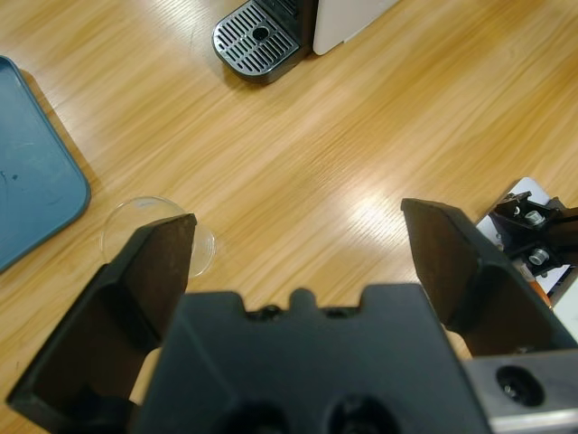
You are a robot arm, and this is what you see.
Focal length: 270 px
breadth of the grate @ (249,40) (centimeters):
8
